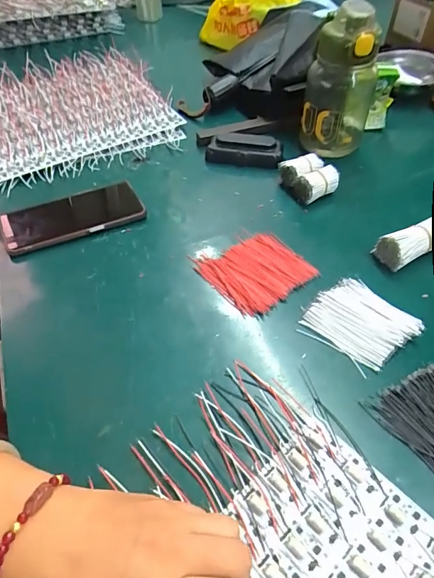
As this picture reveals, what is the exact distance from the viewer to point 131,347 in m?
0.370

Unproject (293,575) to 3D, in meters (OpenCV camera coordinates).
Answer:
(0.050, 0.186, 0.252)

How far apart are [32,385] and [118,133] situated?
1.300 feet

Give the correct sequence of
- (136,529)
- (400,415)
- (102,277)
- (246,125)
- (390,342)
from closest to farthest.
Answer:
1. (136,529)
2. (400,415)
3. (390,342)
4. (102,277)
5. (246,125)

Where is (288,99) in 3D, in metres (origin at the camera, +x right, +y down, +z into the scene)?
(0.101, -0.269, 0.569)

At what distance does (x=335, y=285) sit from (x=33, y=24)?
812 millimetres

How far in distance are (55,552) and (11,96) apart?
0.666m

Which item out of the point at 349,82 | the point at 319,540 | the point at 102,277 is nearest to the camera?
the point at 319,540

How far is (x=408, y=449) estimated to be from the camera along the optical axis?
0.305 meters

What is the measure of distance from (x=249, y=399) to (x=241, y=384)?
0.051 ft

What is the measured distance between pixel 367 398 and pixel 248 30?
2.290ft

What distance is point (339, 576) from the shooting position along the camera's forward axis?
0.827 feet

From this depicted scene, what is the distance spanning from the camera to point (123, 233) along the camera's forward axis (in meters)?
0.468

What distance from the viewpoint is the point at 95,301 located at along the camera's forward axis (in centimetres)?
39.8

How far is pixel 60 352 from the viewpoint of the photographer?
0.365 meters

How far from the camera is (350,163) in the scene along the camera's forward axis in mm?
547

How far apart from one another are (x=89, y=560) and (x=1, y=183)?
477 millimetres

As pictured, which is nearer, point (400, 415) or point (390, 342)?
point (400, 415)

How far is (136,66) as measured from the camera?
2.289ft

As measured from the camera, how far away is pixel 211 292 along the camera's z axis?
1.334 ft

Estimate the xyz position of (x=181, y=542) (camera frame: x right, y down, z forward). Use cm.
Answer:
(-1.9, 13.9, 21.2)

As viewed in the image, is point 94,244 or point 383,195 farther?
point 383,195

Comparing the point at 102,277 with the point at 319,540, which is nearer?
the point at 319,540
